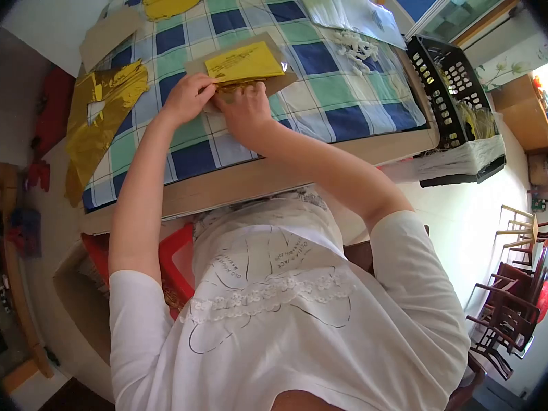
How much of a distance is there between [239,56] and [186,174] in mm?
254

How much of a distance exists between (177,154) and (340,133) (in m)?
0.300

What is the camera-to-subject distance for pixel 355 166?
9.92 inches

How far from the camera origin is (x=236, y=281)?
10.69 inches

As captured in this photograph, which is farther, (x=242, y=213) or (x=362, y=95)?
(x=242, y=213)

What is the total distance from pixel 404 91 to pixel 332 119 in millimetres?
245

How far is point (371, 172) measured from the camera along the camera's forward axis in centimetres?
24.9

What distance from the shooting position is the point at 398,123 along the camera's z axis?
0.367 metres

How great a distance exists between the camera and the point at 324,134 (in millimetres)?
355

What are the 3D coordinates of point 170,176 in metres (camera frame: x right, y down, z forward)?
(-0.185, -0.052, 0.341)

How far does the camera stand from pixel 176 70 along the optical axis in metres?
0.338

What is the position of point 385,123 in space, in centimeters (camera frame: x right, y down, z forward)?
(22.4, -16.4, 35.8)

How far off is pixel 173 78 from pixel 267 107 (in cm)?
23.3

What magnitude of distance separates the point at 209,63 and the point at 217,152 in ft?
0.653

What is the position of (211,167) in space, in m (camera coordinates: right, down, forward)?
(-0.108, -0.064, 0.347)

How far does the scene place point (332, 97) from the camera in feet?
1.178

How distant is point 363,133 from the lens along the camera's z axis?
363 mm

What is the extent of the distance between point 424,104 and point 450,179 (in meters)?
0.243

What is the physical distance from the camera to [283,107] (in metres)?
0.357
